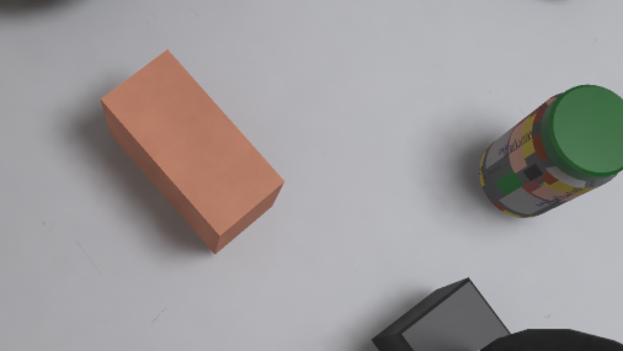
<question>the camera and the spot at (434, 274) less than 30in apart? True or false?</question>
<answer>true</answer>
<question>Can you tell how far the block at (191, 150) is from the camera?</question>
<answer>19.2in</answer>
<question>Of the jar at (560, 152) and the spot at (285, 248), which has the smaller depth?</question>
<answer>the jar at (560, 152)</answer>
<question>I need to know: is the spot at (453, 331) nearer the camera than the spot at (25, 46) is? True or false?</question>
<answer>true</answer>
